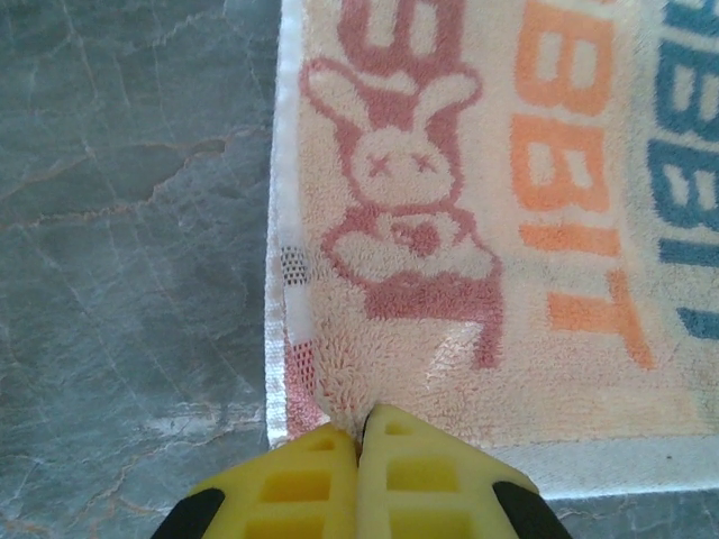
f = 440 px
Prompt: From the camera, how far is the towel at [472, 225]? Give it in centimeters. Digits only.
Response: 13.3

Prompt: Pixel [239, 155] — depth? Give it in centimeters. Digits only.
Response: 13.5

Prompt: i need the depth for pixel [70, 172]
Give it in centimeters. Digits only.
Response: 12.3

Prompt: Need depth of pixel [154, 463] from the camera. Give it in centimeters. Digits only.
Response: 13.7

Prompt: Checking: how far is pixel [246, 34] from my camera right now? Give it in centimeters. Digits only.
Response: 13.2

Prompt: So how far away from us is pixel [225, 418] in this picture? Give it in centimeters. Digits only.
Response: 14.2

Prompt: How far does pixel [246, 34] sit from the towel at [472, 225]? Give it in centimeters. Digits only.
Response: 8.9

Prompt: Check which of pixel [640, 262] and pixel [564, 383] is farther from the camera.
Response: pixel [640, 262]

